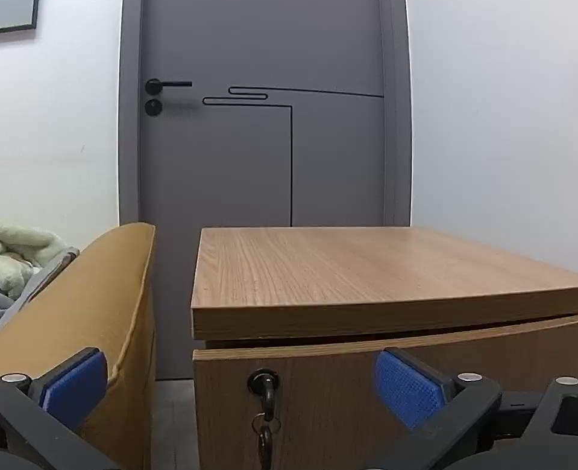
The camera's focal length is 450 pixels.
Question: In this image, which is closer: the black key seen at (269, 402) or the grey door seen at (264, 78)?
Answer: the black key

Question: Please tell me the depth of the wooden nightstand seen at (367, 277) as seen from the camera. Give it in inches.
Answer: about 15.9 in

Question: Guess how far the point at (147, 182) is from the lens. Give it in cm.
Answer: about 132.4 cm

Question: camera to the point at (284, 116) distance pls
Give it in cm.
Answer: about 141.4 cm

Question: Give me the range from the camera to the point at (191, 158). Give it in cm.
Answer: about 135.1 cm

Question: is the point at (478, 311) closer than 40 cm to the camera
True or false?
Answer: true

